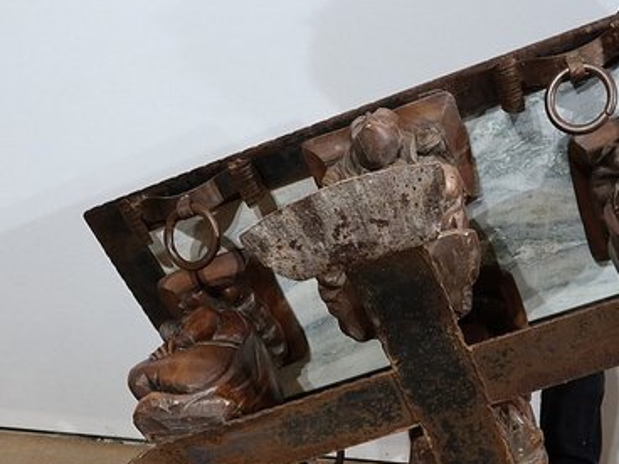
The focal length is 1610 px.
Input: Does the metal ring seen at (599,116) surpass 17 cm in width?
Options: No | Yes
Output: No
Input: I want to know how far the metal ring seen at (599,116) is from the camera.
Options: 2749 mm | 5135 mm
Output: 2749 mm
